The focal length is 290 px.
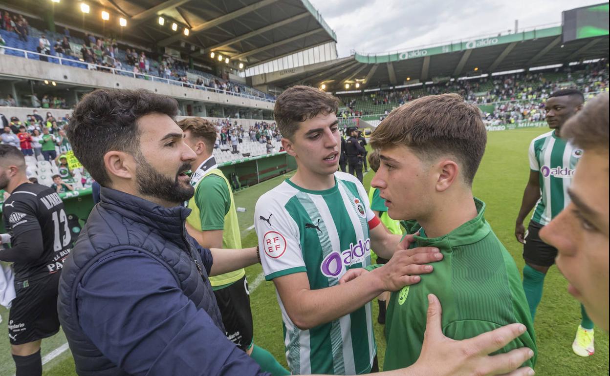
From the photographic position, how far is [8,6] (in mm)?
18812

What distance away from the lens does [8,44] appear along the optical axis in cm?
1636

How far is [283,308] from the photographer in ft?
5.98

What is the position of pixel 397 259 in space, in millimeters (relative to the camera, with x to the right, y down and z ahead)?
(421, 325, 1306)

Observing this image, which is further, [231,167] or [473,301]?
[231,167]

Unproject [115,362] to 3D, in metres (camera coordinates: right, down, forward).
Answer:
(-0.67, 0.62, 1.02)

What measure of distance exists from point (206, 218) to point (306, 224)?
128 centimetres

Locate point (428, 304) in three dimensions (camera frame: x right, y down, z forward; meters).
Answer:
(0.49, 0.46, 1.13)

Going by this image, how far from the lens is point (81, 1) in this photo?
20.3 m

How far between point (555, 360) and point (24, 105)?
22.3m

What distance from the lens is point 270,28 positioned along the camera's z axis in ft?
101

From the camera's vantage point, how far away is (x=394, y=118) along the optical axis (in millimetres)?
1326

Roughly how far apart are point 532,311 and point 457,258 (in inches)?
112

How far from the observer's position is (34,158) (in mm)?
9766

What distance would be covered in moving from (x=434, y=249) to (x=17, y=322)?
3.69 meters

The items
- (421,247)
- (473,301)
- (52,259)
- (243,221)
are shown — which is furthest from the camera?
(243,221)

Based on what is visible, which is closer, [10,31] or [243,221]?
[243,221]

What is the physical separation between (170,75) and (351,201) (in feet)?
96.9

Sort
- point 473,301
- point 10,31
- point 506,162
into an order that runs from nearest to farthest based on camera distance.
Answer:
1. point 473,301
2. point 506,162
3. point 10,31

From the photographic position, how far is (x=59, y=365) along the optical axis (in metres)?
3.16

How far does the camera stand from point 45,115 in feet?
42.7

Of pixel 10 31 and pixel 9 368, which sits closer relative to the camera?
pixel 9 368

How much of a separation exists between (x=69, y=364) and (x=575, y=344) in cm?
528
